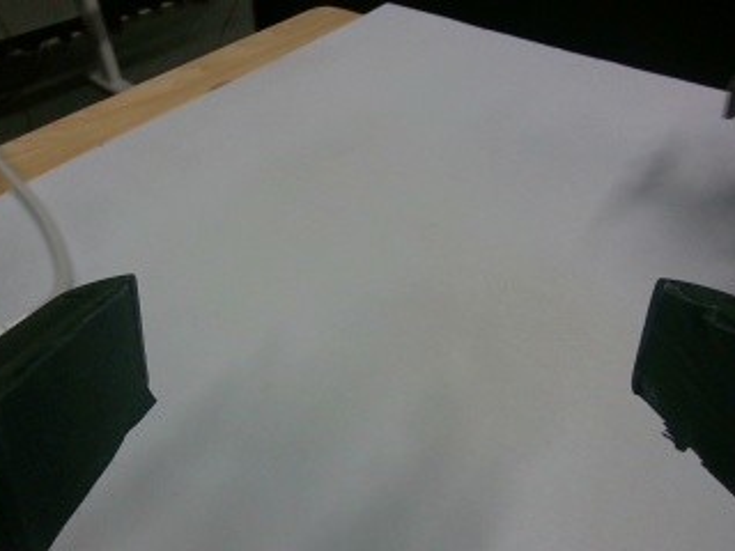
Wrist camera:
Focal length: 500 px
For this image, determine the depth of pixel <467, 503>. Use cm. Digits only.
21

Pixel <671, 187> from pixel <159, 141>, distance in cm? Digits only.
38

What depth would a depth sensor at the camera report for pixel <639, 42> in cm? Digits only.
64

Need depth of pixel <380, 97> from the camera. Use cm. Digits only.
44

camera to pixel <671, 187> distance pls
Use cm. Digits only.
37

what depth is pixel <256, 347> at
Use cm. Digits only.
25

